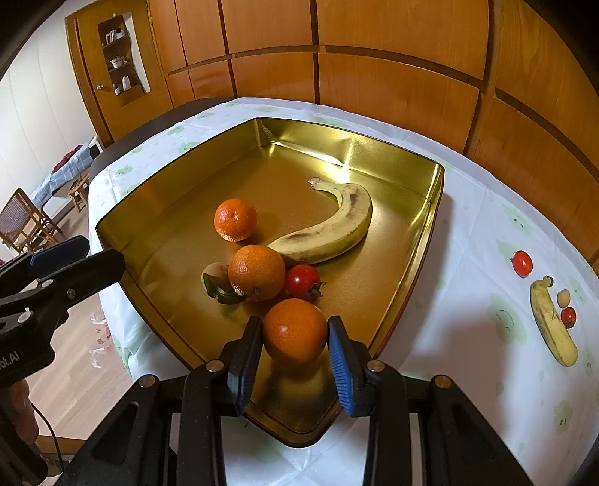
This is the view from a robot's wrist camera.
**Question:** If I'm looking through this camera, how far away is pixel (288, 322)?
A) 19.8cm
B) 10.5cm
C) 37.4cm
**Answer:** B) 10.5cm

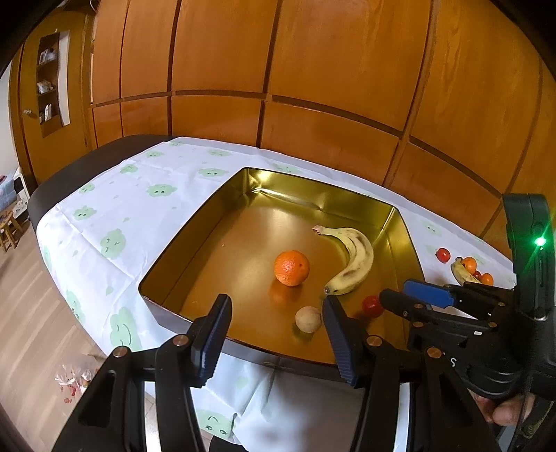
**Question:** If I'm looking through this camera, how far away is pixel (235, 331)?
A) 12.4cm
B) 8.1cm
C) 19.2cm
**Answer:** C) 19.2cm

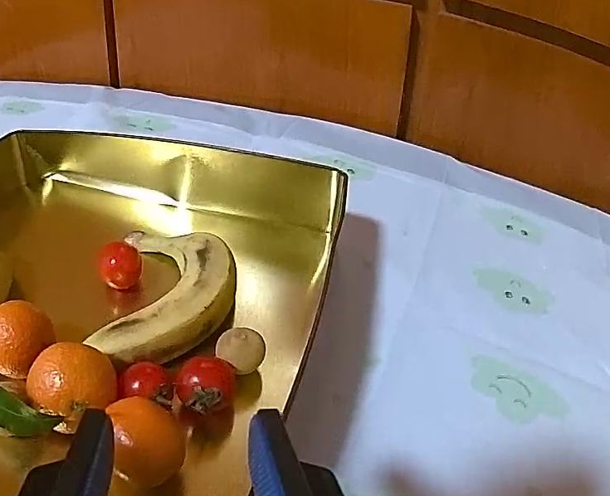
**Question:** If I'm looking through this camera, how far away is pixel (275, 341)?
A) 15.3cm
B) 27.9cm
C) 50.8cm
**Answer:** B) 27.9cm

